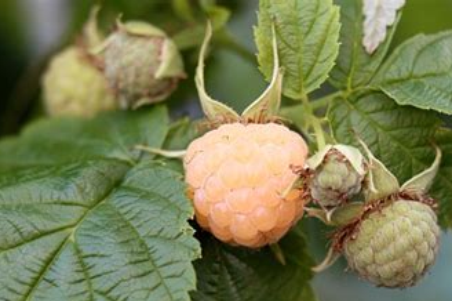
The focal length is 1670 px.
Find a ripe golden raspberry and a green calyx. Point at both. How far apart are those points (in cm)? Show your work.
Ripe golden raspberry: at (245, 181), depth ≈ 25.4 cm
Green calyx: at (251, 111), depth ≈ 26.4 cm
Gap in the image plane ≈ 1.1 cm
Depth gap = 26.4 - 25.4 = 1.0 cm
Distance = √(gap in the image plane² + depth gap²) = √(1.1² + 1.0²) = 1.5 cm
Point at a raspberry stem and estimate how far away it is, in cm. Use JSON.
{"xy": [313, 123], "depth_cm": 27.1}
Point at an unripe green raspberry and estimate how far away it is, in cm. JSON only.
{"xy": [393, 243], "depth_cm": 25.1}
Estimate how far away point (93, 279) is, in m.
0.257
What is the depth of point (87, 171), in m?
0.278
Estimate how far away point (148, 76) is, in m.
0.295
